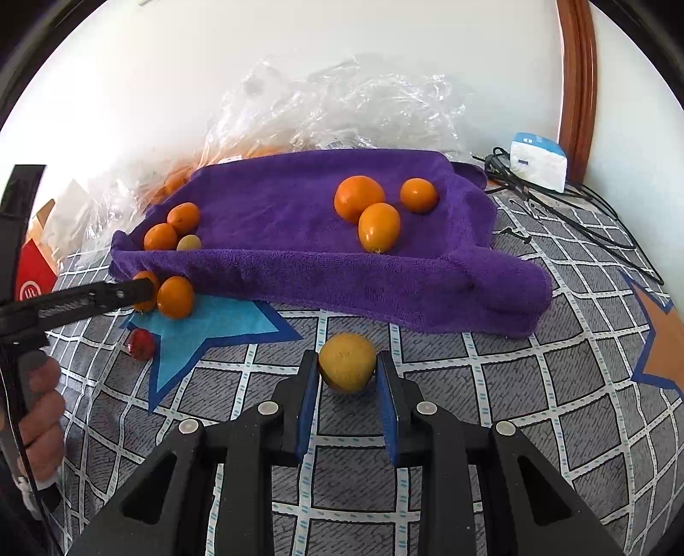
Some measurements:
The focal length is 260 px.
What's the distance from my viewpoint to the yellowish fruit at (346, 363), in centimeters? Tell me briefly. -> 10.7 cm from the camera.
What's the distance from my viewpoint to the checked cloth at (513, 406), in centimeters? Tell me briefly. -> 10.6 cm from the camera.
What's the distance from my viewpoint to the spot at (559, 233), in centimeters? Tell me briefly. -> 20.2 cm from the camera.
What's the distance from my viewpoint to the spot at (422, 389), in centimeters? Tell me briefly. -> 12.2 cm from the camera.
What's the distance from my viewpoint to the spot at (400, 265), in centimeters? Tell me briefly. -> 13.6 cm from the camera.
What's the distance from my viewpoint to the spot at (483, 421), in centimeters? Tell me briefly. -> 10.5 cm from the camera.
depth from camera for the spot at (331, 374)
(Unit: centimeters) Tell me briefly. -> It's about 10.8 cm away.
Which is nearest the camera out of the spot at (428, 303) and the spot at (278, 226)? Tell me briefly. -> The spot at (428, 303), it seems.
